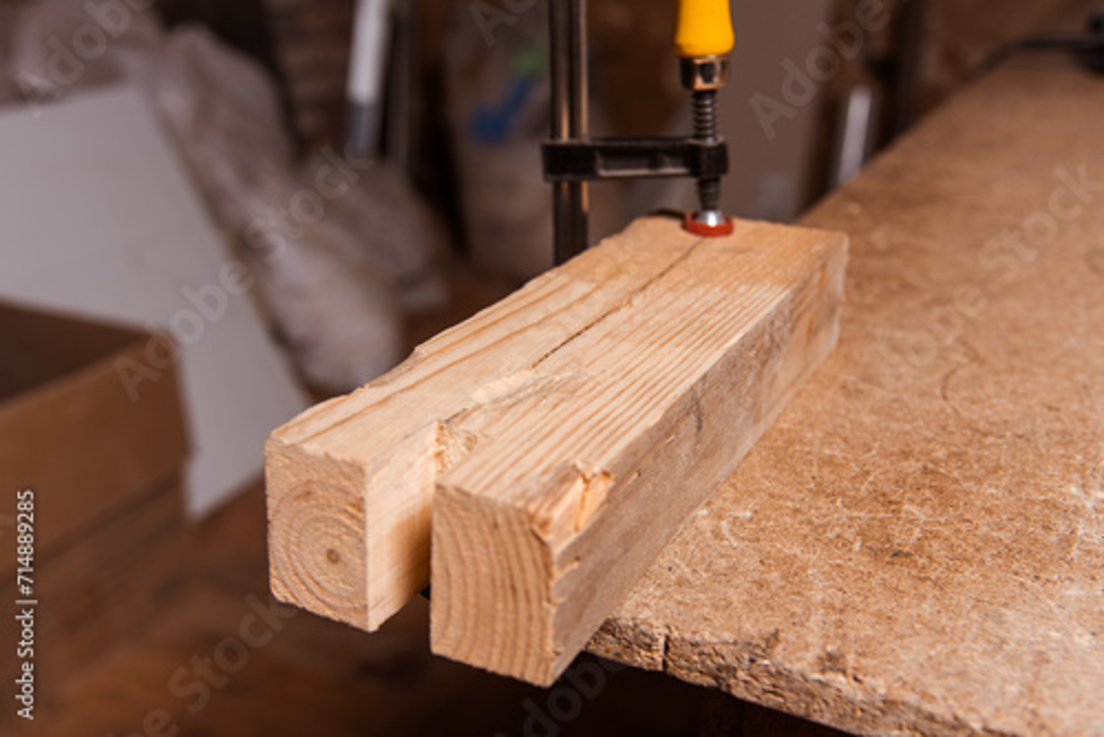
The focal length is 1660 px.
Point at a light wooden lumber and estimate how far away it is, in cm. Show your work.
Position in the image: (533, 360)
Edge pixels: (272, 541), (842, 237)
Span in pixels = sqrt((842 - 272)**2 + (541 - 237)**2) = 646 px
Physical span ~ 23.0 cm
Depth = focal length * physical span / span in pixels = 1660 * 23.0 / 646 = 59.1 cm
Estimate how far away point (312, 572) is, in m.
0.56
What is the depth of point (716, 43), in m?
0.69
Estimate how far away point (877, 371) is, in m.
0.75
